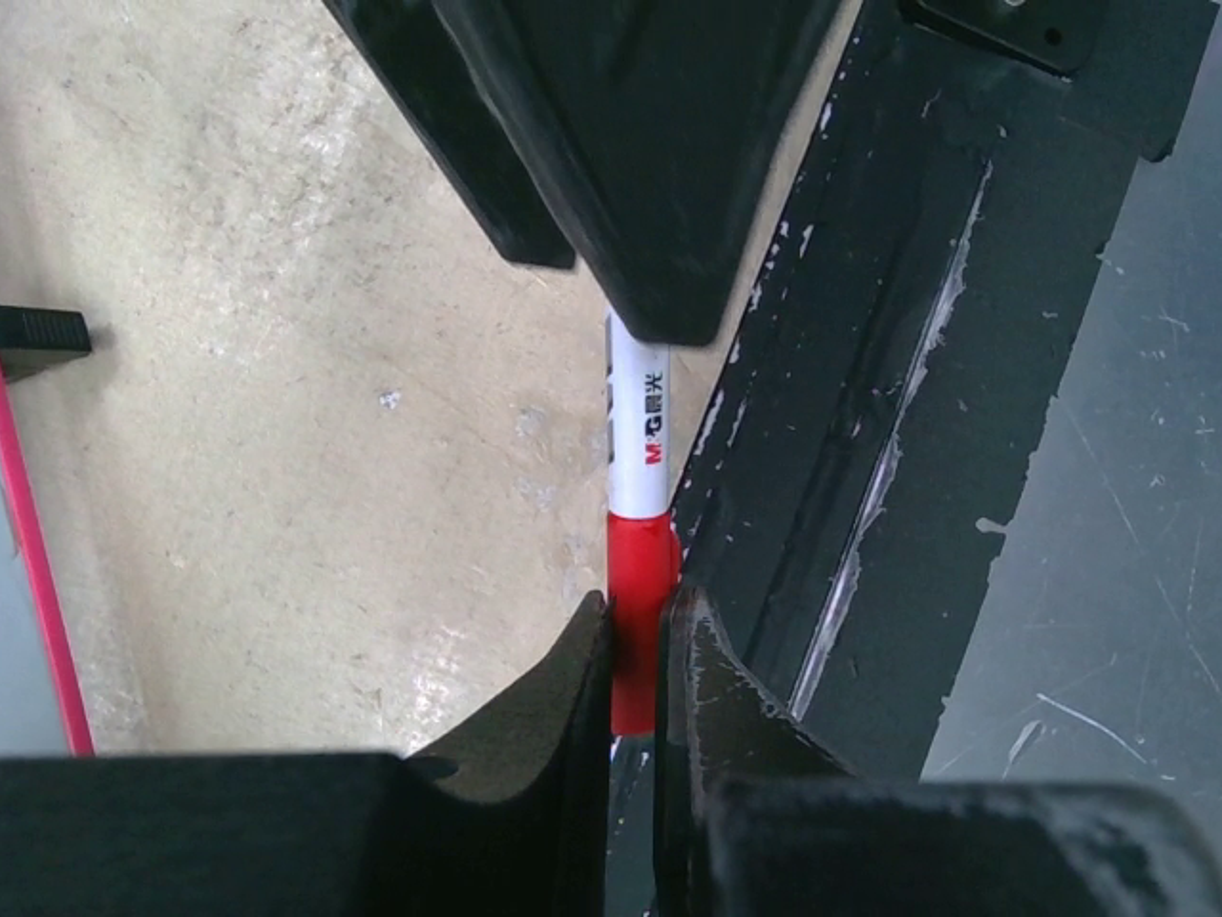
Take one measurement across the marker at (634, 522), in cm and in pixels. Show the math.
Real span: about 1.0 cm
Edge pixels: (608, 522), (671, 522)
Span in the image = 671 - 608 = 63 px
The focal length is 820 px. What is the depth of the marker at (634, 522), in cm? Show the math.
Distance from the camera = focal length * real span / span in the image = 820 * 1.0 / 63 = 13.0 cm
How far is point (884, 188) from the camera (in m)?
0.28
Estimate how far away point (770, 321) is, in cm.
28.0
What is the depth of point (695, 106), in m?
0.08
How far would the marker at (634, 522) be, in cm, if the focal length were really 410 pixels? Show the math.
Distance from the camera = focal length * real span / span in the image = 410 * 1.0 / 63 = 6.5 cm
